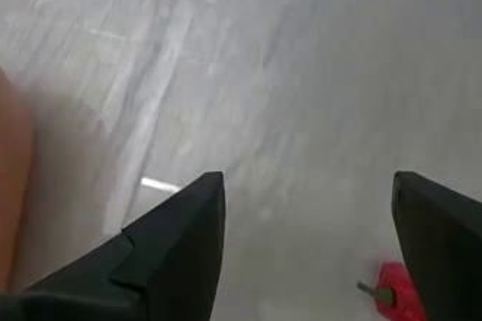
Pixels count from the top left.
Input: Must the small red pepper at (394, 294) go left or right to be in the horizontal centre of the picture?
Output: left
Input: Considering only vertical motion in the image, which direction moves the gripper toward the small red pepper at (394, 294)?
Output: down
